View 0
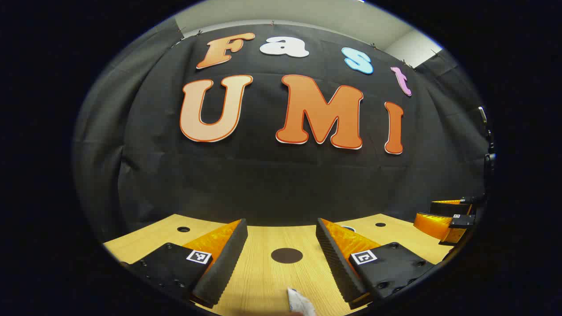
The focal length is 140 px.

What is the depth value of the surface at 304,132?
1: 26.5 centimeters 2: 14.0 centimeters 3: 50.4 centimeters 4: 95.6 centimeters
3

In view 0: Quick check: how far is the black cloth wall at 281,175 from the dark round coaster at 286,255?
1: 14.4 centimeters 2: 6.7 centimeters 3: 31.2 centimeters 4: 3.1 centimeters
3

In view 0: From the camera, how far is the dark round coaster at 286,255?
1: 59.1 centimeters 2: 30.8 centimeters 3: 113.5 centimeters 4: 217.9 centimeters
2

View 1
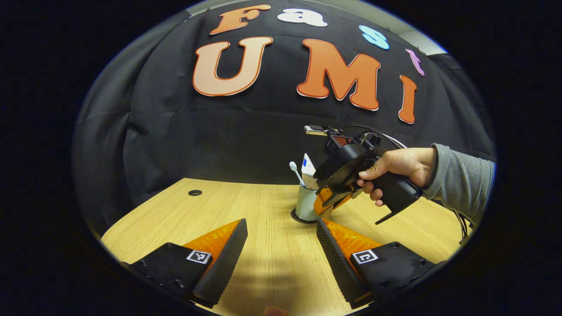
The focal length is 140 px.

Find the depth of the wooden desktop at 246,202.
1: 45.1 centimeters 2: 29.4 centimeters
1

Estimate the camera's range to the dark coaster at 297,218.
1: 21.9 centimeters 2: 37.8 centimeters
2

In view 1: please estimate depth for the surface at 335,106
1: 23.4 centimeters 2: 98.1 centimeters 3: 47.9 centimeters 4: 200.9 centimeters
3

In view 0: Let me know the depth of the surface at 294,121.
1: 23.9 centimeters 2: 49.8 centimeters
2

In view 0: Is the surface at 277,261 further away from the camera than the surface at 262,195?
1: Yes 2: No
2

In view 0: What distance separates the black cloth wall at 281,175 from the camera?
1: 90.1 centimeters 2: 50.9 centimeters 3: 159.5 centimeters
2

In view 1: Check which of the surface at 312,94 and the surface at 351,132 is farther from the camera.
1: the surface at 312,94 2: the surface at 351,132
2

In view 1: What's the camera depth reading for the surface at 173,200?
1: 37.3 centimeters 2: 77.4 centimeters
1

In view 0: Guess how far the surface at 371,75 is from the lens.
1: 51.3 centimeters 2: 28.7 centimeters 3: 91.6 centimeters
1

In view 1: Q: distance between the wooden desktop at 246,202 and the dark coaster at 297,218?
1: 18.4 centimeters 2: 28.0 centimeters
1

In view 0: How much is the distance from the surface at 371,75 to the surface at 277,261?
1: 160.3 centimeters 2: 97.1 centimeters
2

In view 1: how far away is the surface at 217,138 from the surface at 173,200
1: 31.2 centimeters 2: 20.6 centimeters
1

